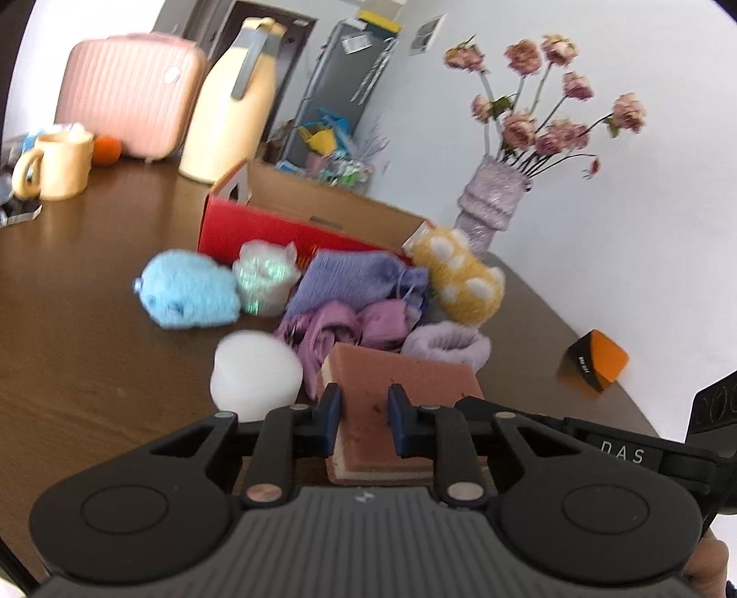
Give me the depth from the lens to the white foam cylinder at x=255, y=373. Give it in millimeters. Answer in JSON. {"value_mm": 200}
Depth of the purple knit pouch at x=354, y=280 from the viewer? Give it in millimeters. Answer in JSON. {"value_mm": 266}
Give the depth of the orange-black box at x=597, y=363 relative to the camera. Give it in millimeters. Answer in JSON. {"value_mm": 525}
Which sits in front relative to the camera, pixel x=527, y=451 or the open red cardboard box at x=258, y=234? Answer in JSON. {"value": "pixel x=527, y=451"}
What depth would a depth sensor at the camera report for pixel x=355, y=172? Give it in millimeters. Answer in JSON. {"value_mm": 2080}
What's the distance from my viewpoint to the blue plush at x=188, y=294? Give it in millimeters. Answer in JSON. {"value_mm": 231}
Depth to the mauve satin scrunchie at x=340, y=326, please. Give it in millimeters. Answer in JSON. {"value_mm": 254}
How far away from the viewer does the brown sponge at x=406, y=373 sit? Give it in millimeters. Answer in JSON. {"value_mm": 156}
